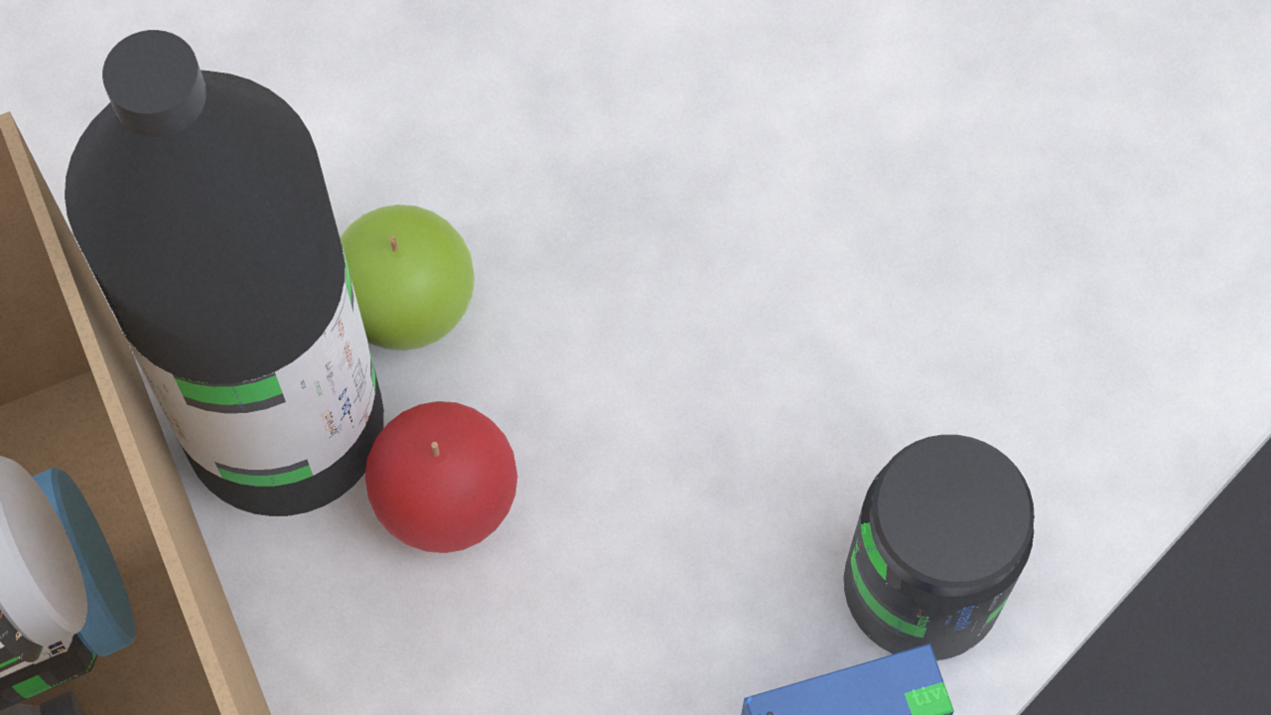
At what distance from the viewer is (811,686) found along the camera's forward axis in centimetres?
90.2

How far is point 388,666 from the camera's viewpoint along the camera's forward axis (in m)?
0.989

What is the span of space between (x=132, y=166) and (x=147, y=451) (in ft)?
0.407

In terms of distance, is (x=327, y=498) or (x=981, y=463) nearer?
(x=981, y=463)

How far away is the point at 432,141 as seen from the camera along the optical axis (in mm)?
1082

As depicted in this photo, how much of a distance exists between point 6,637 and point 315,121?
356 millimetres

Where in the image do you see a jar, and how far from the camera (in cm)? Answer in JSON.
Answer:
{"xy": [938, 545], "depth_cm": 90.0}

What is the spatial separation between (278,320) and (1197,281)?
43.7cm

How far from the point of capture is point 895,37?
110.4 cm

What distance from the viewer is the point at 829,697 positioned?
901 millimetres

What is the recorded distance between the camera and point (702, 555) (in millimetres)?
1008

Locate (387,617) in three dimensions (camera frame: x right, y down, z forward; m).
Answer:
(-0.104, 0.109, 0.997)

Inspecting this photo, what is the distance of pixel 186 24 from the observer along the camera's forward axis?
1.105 meters

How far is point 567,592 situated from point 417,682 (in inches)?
2.89

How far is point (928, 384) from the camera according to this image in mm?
1038

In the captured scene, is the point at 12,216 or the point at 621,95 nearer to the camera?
the point at 12,216

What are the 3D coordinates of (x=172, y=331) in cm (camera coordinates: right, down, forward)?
(-16.2, -0.9, 82.7)

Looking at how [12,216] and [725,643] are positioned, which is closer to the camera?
[12,216]
